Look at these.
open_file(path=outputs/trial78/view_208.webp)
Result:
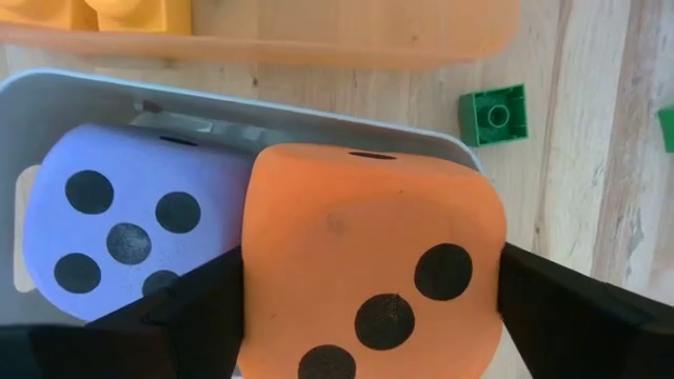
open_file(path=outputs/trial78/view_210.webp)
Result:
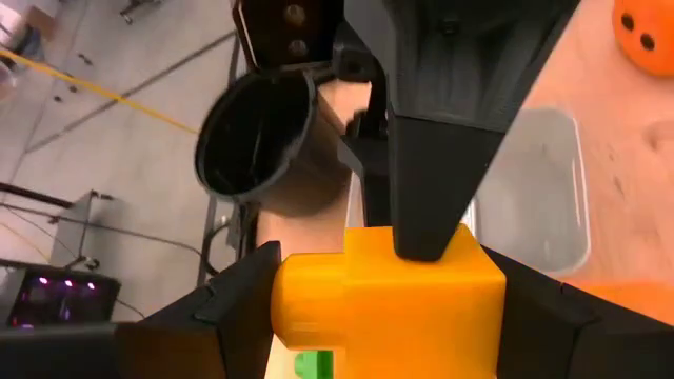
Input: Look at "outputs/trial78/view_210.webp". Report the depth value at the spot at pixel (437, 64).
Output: approximately 3.0 inches
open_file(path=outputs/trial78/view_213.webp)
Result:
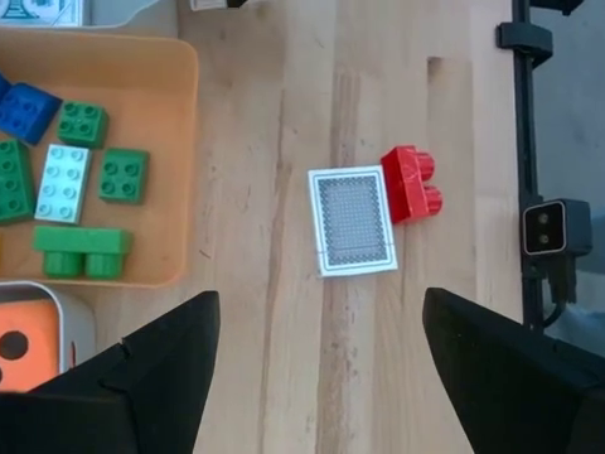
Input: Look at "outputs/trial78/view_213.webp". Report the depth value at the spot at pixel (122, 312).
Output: approximately 12.7 inches
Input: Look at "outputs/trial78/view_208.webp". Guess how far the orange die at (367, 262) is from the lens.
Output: approximately 3.4 inches
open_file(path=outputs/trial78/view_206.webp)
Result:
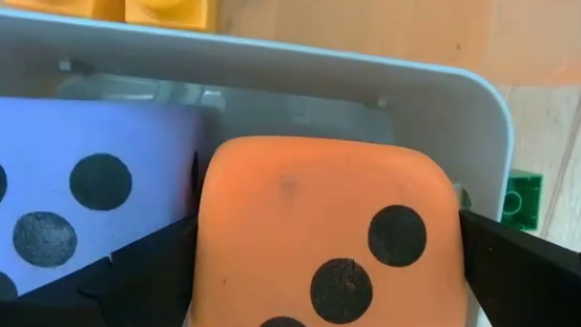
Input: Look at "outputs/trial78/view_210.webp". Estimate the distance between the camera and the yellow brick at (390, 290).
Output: approximately 2.9 inches
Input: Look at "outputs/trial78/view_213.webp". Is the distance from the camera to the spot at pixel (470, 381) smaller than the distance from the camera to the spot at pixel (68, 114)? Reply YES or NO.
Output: YES
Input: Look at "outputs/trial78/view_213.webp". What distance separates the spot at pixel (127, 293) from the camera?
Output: approximately 12.8 inches
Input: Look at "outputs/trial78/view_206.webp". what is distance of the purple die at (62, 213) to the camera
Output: approximately 3.9 inches
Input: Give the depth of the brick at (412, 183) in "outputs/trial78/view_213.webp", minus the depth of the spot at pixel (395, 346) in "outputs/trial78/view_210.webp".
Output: 10.6 inches
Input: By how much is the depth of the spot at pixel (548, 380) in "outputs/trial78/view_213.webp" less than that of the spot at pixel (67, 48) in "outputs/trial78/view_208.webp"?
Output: 4.8 inches
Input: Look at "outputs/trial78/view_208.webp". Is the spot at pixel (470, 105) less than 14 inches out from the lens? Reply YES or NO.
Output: YES
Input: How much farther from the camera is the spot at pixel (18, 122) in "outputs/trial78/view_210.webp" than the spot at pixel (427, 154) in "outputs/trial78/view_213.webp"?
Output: 166.3 inches
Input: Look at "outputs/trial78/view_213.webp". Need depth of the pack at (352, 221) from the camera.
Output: approximately 13.7 inches
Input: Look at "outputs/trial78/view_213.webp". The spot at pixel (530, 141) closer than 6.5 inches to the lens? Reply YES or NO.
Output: NO
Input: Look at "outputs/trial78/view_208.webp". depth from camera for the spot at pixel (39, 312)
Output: approximately 5.8 inches
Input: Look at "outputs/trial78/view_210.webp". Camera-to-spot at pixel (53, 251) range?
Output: approximately 102.0 inches
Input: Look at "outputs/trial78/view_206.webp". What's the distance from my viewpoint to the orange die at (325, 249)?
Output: approximately 3.5 inches
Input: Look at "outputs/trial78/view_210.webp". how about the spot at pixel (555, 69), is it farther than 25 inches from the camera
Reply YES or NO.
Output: NO
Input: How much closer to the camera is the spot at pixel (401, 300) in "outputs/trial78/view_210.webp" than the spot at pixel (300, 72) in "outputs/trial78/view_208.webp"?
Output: 5.0 inches
